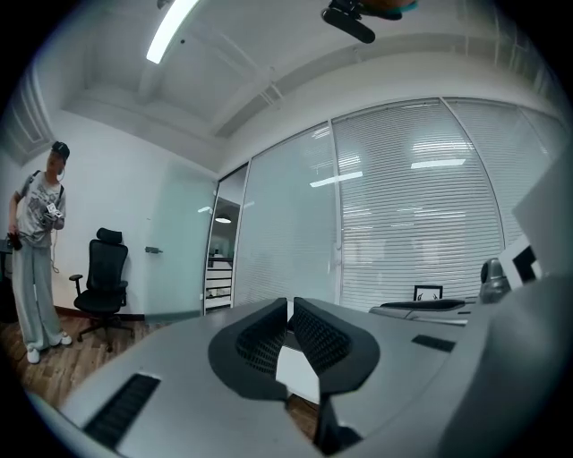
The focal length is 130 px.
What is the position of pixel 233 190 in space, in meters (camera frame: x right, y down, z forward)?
(-1.028, -0.721, 2.360)

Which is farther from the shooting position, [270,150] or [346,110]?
[270,150]

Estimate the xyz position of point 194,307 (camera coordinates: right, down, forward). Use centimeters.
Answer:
(-154.1, 128.0, 178.2)

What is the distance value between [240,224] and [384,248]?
1409 mm

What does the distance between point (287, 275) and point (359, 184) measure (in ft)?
2.836

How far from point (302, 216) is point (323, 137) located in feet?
2.527

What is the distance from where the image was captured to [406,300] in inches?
22.06

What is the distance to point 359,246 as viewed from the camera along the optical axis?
78.4 cm

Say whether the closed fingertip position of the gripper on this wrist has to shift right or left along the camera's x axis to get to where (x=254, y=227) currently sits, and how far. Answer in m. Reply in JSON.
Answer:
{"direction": "left", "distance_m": 0.355}

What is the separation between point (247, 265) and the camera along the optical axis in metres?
1.338

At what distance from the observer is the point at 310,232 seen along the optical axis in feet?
3.276

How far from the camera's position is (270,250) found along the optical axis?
119.0 centimetres

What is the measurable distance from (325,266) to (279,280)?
414 millimetres

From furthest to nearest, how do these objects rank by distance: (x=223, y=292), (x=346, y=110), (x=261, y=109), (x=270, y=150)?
(x=223, y=292) → (x=261, y=109) → (x=270, y=150) → (x=346, y=110)

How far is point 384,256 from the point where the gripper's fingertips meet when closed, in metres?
0.809

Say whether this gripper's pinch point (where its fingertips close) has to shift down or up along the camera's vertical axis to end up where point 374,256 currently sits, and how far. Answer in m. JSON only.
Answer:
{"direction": "down", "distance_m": 0.106}

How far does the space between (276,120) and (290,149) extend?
74.2cm

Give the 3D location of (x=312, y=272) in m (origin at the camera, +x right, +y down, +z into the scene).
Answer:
(0.174, 0.306, 0.932)

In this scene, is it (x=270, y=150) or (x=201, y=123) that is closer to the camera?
(x=270, y=150)

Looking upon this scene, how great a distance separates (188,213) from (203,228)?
35.0cm

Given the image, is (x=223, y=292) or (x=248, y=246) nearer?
(x=248, y=246)

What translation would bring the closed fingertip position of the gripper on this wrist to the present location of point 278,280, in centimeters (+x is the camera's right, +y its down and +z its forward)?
(-8.8, 37.2, 97.6)

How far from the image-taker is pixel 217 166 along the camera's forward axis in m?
2.309

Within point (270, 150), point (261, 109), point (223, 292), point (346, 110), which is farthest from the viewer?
point (223, 292)

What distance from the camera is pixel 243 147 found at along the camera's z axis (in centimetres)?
188.8

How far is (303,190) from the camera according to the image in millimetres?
1098

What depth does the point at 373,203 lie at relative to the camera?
773 mm
